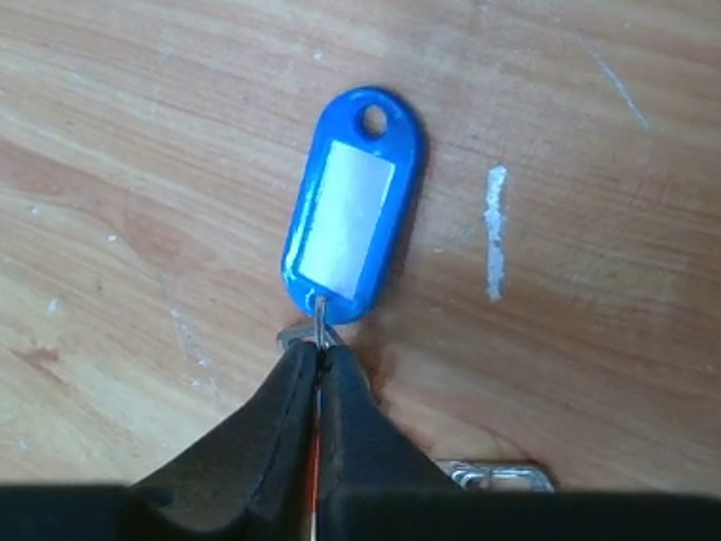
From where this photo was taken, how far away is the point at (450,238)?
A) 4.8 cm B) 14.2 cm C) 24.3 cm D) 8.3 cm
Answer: B
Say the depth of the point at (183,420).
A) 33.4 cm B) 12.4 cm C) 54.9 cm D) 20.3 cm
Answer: D
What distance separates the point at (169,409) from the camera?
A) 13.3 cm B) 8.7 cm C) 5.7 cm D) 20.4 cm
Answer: D
